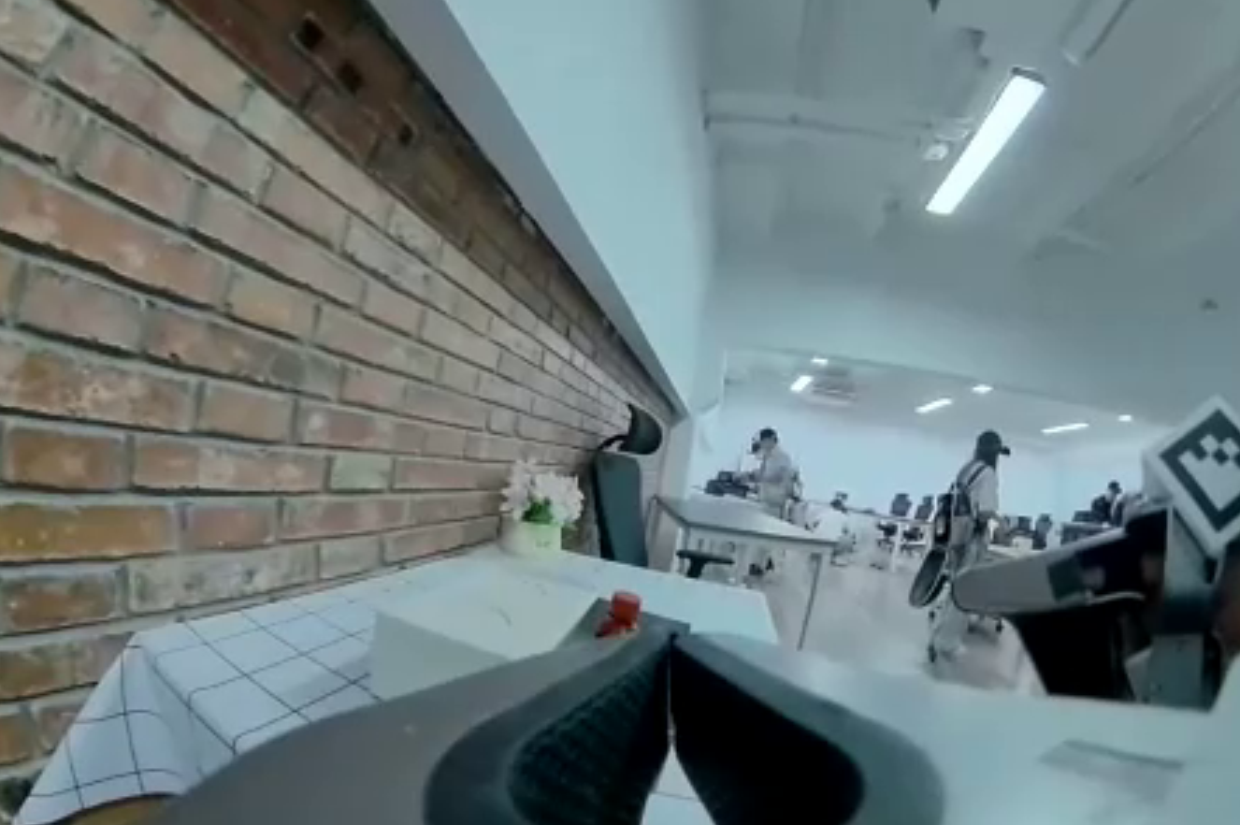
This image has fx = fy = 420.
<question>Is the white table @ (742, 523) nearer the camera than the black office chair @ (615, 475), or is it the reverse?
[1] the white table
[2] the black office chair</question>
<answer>[2]</answer>
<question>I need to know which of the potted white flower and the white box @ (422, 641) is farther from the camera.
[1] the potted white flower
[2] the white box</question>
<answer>[1]</answer>
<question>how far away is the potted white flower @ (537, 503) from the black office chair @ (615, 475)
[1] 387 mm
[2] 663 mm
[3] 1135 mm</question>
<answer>[2]</answer>
